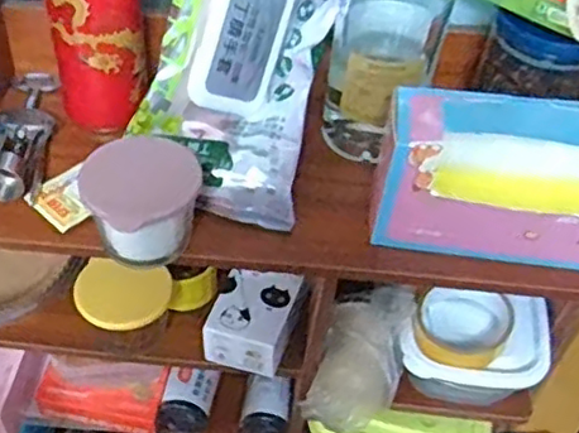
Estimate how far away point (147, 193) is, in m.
0.550
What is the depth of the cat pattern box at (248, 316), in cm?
72.1
